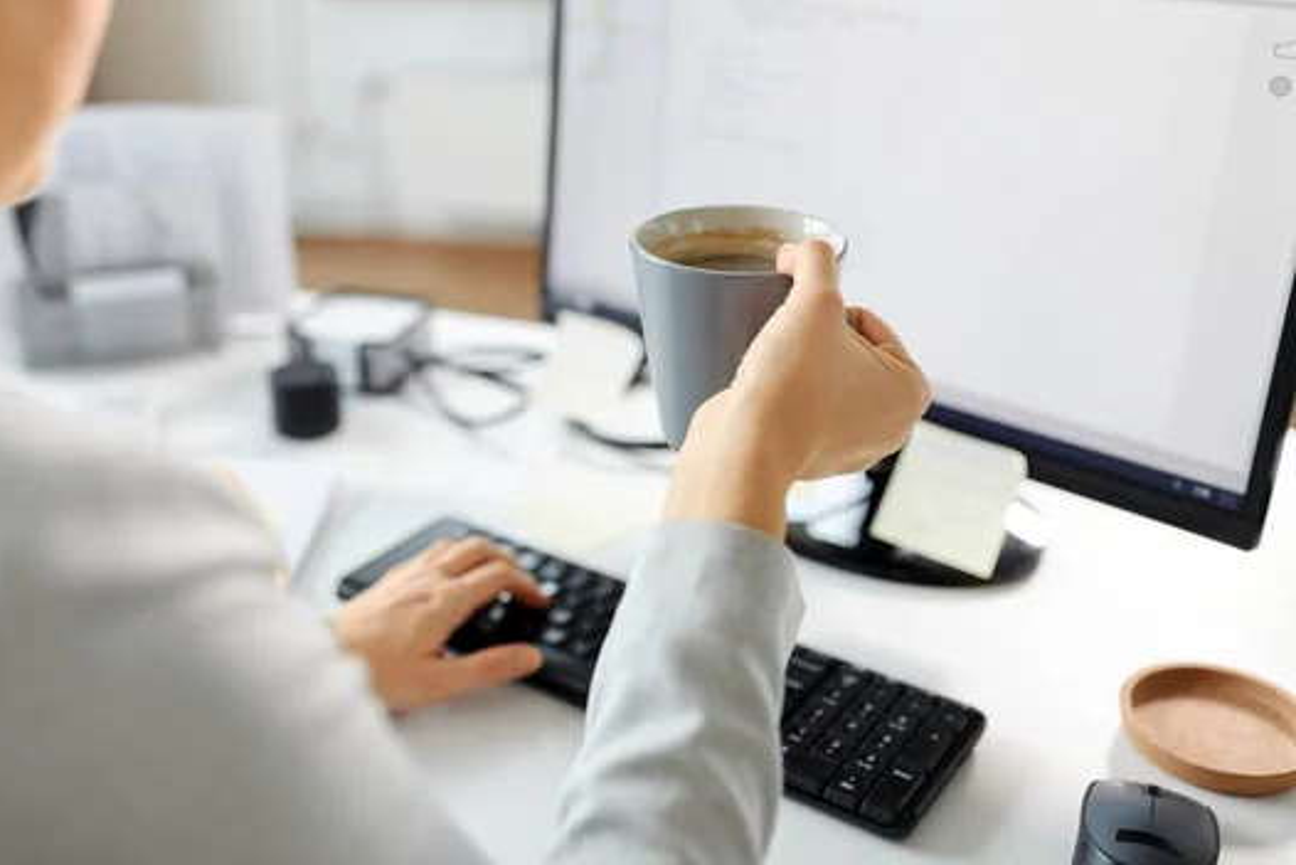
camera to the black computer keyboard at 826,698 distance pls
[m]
1.36 m

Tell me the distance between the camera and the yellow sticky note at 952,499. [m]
1.52 m

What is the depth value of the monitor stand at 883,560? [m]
1.54 m

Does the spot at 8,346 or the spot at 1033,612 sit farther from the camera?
the spot at 8,346

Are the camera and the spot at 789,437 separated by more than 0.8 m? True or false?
true

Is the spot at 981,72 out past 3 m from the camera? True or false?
false

